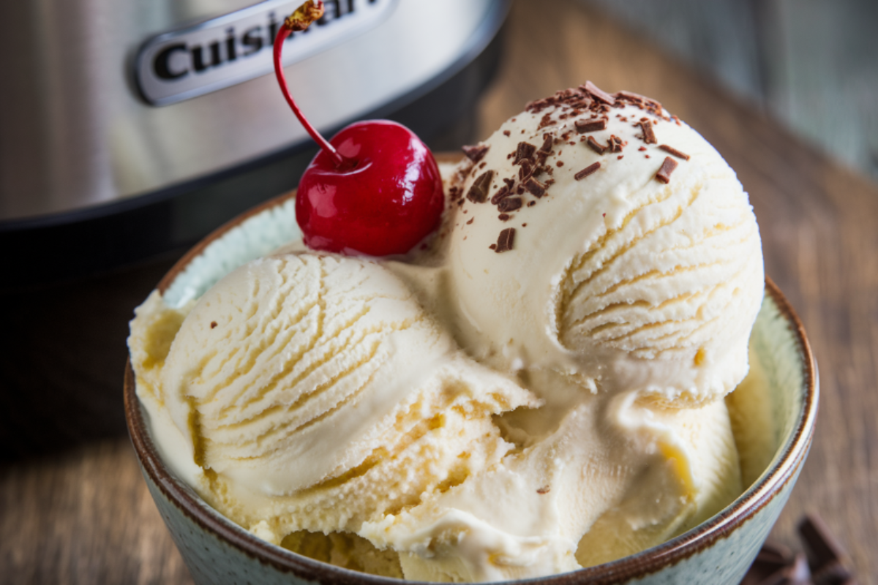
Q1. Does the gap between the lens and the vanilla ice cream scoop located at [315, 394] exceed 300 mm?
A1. No.

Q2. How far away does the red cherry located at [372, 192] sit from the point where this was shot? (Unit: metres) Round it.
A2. Roughly 0.21 m.

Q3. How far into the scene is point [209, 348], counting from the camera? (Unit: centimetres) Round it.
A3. Roughly 21 cm.

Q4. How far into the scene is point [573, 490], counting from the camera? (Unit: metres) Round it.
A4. Roughly 0.20 m.

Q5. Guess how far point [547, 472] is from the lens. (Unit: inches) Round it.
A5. Roughly 8 in.

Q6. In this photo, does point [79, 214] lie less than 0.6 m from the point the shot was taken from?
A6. Yes.

